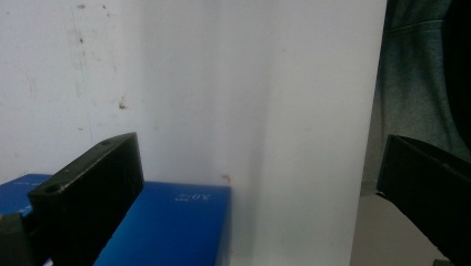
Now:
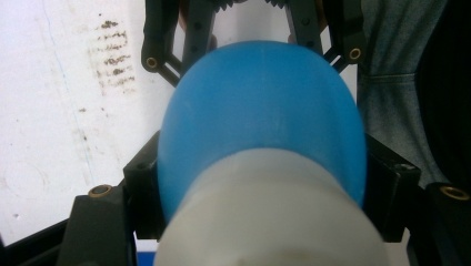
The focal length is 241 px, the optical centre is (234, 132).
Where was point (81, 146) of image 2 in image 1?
[77, 51]
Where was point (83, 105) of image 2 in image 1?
[83, 1]
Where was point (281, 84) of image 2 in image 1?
out of view
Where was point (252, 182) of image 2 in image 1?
out of view
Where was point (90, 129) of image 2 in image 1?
[88, 30]
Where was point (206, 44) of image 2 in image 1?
moved
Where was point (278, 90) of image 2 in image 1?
out of view
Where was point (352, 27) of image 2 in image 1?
moved
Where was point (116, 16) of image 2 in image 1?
out of view
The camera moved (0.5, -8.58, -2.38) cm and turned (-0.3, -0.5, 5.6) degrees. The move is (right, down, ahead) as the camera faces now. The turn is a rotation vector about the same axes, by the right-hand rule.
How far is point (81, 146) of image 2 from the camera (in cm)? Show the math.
In image 1: (77, 51)
Lens distortion: small
Corrected for the turn = (77, 51) rotated by (0.3, 0.5, -5.6) degrees = (73, 66)
Parallax in y = 66 − 146 = -80 px
Pixels from centre = 66 − 132 = -66 px
Depth = (focal length × move down − pixels from centre × move ahead) / parallax = (241 × (-8.58) − (-66) × (-2.38)) / (-80) = (-2067.78 − 157.08) / (-80) = -2224.86 / (-80) = 27.8 cm
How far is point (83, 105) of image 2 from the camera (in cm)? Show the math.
In image 1: (83, 1)
Lens distortion: small
Corrected for the turn = (83, 1) rotated by (0.3, 0.5, -5.6) degrees = (73, 15)
Parallax in y = 15 − 105 = -90 px
Pixels from centre = 15 − 132 = -117 px
Depth = (focal length × move down − pixels from centre × move ahead) / parallax = (241 × (-8.58) − (-117) × (-2.38)) / (-90) = (-2067.78 − 278.46) / (-90) = -2346.24 / (-90) = 26.1 cm
